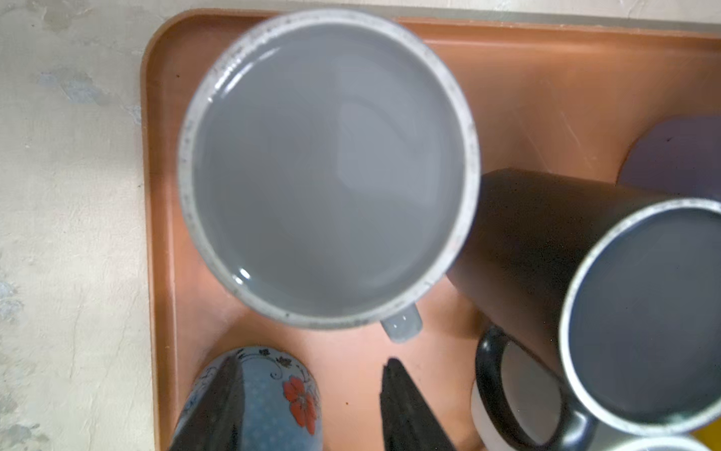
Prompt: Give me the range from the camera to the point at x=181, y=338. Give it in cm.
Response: 20.1 cm.

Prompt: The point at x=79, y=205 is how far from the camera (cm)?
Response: 17.7 cm.

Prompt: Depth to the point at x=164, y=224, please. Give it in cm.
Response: 18.3 cm.

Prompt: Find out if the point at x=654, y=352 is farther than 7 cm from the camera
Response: Yes.

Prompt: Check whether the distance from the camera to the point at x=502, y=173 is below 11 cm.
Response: No.

